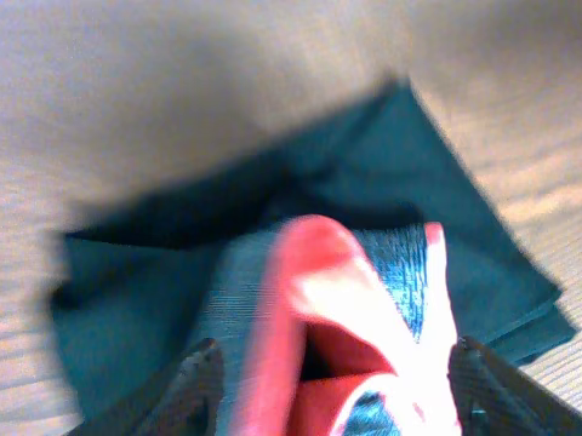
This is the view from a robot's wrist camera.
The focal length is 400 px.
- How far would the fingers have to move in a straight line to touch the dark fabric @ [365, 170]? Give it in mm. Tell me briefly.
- 145 mm in a straight line.
